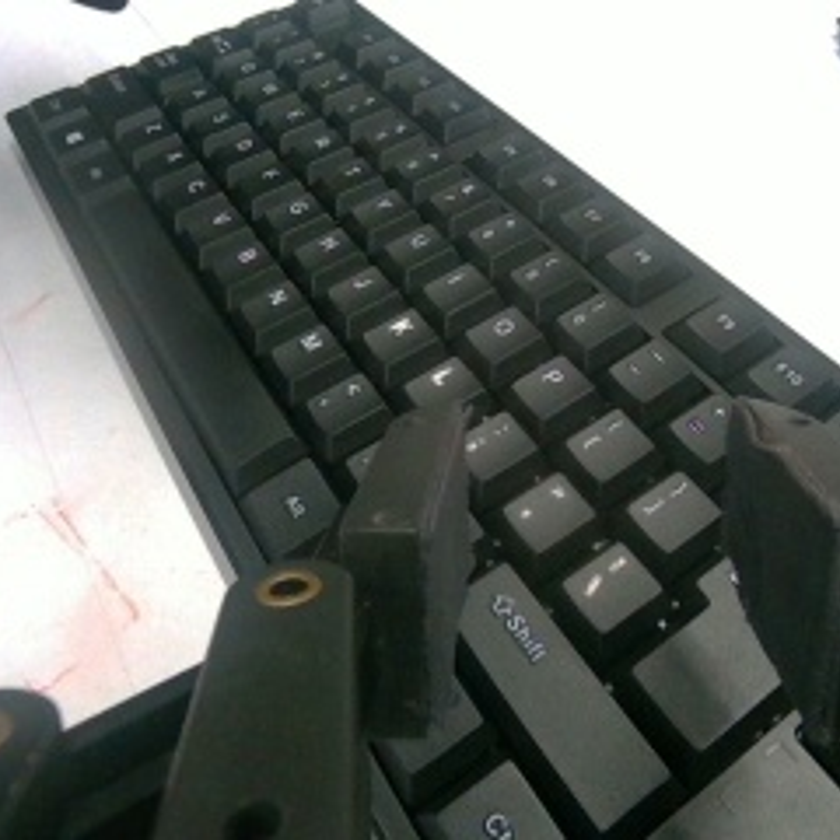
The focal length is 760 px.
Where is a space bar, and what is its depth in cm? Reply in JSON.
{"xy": [246, 432], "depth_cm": 16.1}
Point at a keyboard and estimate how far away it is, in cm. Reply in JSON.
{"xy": [358, 260], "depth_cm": 19.1}
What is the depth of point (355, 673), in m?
0.063
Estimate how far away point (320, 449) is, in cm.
15.9
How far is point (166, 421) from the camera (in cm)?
17.1
